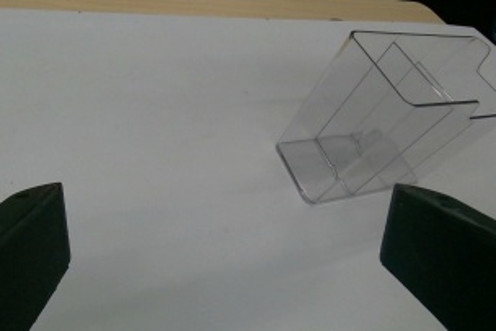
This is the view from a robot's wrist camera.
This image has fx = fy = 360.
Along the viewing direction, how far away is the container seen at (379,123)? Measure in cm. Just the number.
19.9
